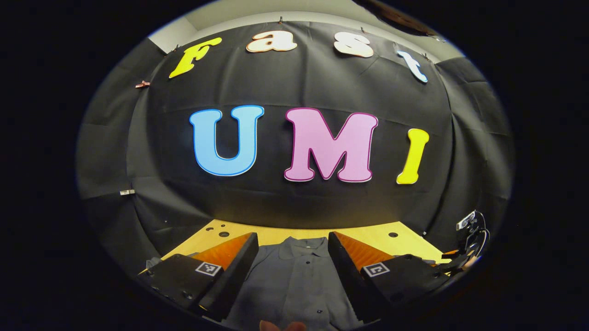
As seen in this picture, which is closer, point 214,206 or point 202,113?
point 202,113

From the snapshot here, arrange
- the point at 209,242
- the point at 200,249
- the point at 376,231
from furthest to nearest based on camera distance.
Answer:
1. the point at 376,231
2. the point at 209,242
3. the point at 200,249

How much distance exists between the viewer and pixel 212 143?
531mm

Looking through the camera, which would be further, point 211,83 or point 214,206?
point 214,206

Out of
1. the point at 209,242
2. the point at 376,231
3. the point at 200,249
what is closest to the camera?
the point at 200,249

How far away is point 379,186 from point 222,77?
880 mm

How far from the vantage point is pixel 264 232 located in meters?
0.640

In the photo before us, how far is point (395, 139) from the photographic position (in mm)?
499

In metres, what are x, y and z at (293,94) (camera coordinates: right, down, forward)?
(-0.001, -0.321, 0.491)

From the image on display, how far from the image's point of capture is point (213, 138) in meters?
0.526

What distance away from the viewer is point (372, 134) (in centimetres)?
49.8

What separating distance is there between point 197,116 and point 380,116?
760mm

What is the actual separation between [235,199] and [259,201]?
11.6cm

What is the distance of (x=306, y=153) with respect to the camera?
53.3 centimetres

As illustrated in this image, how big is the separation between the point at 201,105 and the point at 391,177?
905 millimetres

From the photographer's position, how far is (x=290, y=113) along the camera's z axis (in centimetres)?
50.3

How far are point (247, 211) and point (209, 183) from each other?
0.235 meters

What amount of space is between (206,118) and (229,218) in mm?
574

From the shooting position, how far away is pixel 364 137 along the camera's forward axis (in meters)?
0.498

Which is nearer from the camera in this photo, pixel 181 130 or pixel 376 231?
pixel 181 130

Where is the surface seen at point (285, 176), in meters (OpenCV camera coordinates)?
(-0.033, 0.033, 0.564)

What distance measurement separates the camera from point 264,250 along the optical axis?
0.510 m

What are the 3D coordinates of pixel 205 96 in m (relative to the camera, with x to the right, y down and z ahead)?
(-0.386, -0.361, 0.486)
